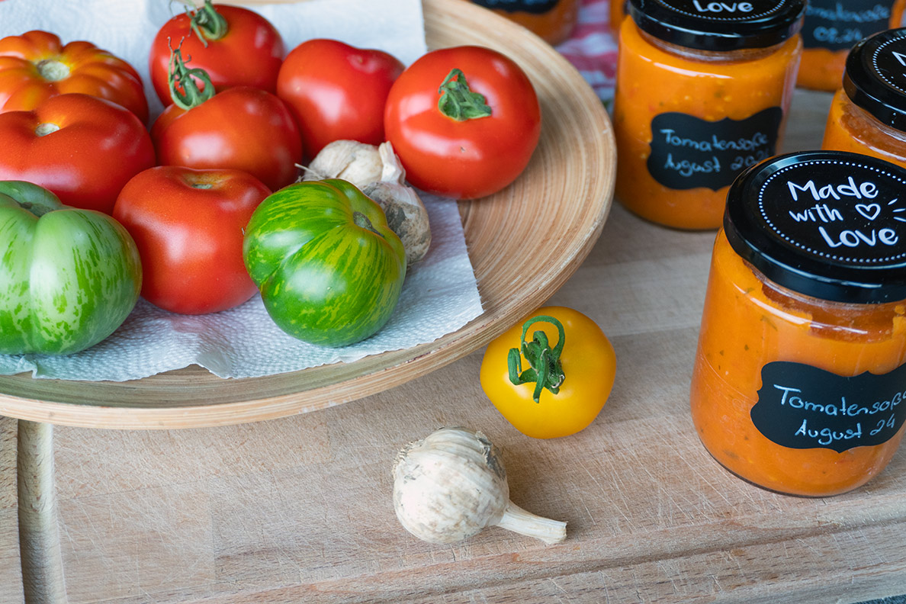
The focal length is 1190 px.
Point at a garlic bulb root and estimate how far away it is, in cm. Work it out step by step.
Pixel: (461, 491)
Edges: (395, 464), (565, 534)
Span in pixels = √((565 − 395)² + (534 − 464)²) = 184 px
True span ≈ 7.2 cm
Distance from the camera = focal length × true span / span in pixels = 1190 × 7.2 / 184 = 46.6 cm
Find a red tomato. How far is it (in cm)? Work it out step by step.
Pixel: (466, 139)
Edges: (388, 136), (540, 110)
Span in pixels = √((540 − 388)² + (136 − 110)²) = 154 px
True span ≈ 7.5 cm
Distance from the camera = focal length × true span / span in pixels = 1190 × 7.5 / 154 = 58.0 cm
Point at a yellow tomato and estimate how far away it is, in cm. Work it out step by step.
Pixel: (572, 367)
Edges: (497, 409), (604, 335)
Span in pixels = √((604 − 497)² + (409 − 335)²) = 130 px
True span ≈ 5.6 cm
Distance from the camera = focal length × true span / span in pixels = 1190 × 5.6 / 130 = 51.3 cm
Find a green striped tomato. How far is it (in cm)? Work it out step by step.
Pixel: (324, 261)
Edges: (279, 190), (371, 333)
Span in pixels = √((371 − 279)² + (333 − 190)²) = 170 px
True span ≈ 7.0 cm
Distance from the camera = focal length × true span / span in pixels = 1190 × 7.0 / 170 = 49.0 cm
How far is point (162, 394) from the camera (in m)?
0.487
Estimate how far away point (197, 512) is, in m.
0.496
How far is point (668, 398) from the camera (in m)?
0.540
